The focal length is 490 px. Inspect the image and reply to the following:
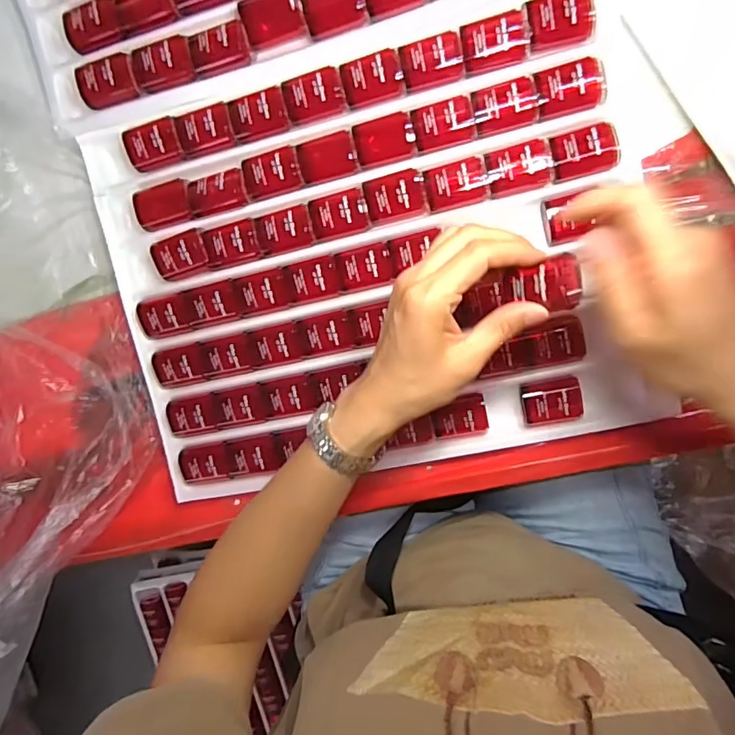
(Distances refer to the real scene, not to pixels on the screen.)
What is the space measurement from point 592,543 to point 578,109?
34.3cm

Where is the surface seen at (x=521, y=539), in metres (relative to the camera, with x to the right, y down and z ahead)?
(0.131, 0.146, 0.412)

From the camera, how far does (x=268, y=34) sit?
1.170 ft

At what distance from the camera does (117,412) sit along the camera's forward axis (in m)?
0.43

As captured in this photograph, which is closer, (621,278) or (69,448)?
(621,278)

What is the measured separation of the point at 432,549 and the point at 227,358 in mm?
229

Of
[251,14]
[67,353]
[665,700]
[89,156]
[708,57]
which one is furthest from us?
[67,353]

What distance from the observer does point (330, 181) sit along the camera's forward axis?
0.36 meters

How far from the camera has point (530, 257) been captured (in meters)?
0.26

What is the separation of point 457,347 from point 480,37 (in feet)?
0.70

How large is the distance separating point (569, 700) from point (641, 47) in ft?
1.28

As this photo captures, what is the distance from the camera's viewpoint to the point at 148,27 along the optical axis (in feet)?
1.21

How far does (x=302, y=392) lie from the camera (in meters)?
0.38

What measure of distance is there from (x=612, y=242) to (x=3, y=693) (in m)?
0.55

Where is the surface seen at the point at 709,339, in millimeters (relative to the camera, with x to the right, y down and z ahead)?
(160, -13, 225)

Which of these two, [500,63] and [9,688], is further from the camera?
[9,688]

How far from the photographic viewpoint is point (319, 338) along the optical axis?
371 mm

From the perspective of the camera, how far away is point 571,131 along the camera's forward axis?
0.33 meters

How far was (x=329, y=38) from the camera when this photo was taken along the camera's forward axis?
355 mm

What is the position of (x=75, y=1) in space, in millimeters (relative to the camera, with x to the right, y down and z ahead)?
(-216, -271, 376)

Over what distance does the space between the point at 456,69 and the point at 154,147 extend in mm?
226

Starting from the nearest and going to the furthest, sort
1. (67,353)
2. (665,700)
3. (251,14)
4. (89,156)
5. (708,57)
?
(665,700) < (708,57) < (251,14) < (89,156) < (67,353)

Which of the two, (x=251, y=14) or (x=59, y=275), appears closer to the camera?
(x=251, y=14)
